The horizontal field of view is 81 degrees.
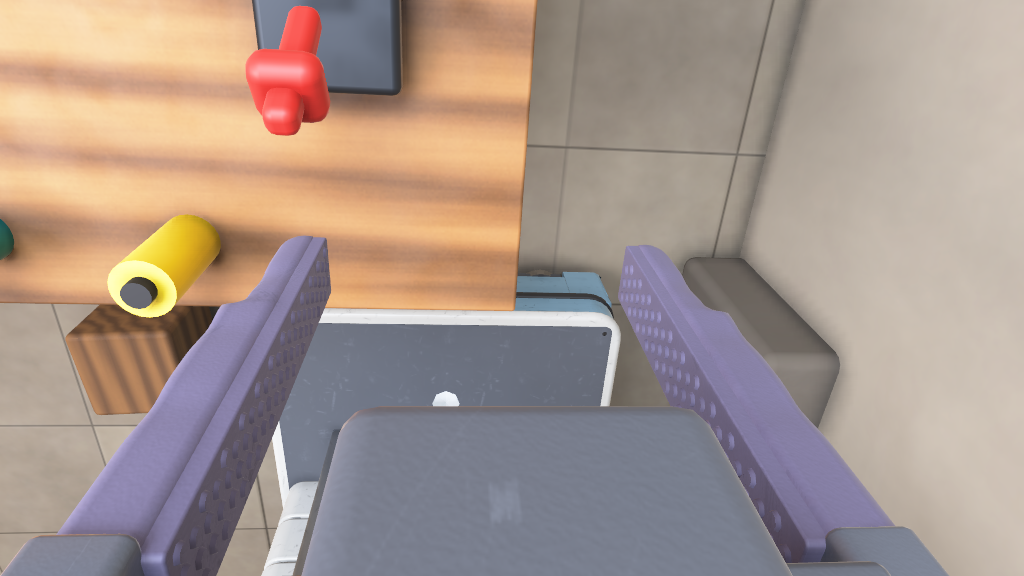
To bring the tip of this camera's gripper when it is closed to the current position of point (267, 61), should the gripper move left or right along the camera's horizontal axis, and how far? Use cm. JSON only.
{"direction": "left", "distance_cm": 6.6}

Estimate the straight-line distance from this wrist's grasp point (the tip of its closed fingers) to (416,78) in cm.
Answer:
15.1

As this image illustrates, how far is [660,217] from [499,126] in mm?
843

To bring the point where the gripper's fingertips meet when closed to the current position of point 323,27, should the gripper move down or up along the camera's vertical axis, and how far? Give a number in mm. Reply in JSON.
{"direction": "up", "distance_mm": 103}

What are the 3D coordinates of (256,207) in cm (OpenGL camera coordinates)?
(-12.9, 4.1, -30.5)

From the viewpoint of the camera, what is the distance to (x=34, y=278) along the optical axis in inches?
12.36

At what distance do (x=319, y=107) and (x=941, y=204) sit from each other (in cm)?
71.5

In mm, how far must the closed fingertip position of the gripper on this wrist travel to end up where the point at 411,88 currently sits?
151

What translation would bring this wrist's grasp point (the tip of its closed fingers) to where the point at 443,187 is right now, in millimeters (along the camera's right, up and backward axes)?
(-26, 46, -140)

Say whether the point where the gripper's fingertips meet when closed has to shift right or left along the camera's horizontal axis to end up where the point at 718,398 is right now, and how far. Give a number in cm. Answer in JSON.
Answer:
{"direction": "right", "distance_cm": 4.6}

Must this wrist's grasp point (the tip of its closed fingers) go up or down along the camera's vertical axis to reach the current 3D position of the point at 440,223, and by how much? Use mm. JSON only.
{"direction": "up", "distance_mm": 28}

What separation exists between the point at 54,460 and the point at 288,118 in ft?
4.685

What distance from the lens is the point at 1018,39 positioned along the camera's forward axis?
0.579 m

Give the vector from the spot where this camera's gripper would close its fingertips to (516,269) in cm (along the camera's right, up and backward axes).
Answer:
(1.2, 0.5, -16.5)

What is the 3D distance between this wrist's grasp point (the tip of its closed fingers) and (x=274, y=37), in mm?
157

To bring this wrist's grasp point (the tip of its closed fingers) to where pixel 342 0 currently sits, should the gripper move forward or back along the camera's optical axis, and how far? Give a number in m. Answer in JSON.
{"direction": "forward", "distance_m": 0.078}

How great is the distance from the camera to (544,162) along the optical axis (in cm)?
102.7

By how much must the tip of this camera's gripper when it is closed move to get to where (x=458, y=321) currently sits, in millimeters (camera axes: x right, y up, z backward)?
(-71, -56, -737)

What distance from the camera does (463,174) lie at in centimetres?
30.6

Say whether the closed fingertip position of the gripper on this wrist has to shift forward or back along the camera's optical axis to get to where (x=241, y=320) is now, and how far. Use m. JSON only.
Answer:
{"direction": "back", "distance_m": 0.049}
